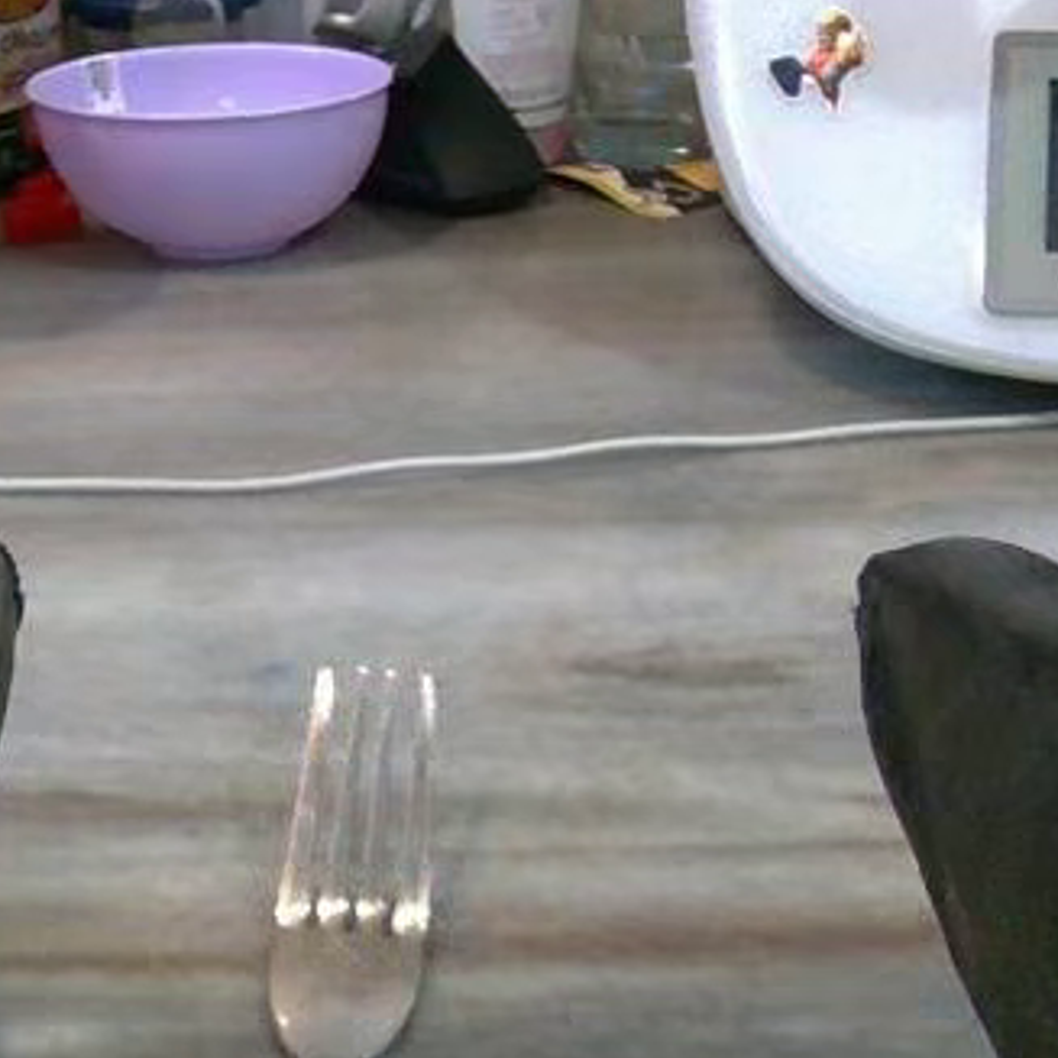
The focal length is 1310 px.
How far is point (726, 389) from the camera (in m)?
0.389
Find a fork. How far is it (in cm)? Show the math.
Pixel: (344, 943)
Opposite edges: (268, 993), (416, 1003)
Apparent span = √((416 − 268)² + (1003 − 993)²) = 148 px
True span ≈ 2.3 cm
Depth = focal length × true span / apparent span = 1310 × 2.3 / 148 = 20.4 cm
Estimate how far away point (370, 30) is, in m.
0.584
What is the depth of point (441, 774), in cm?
24.4
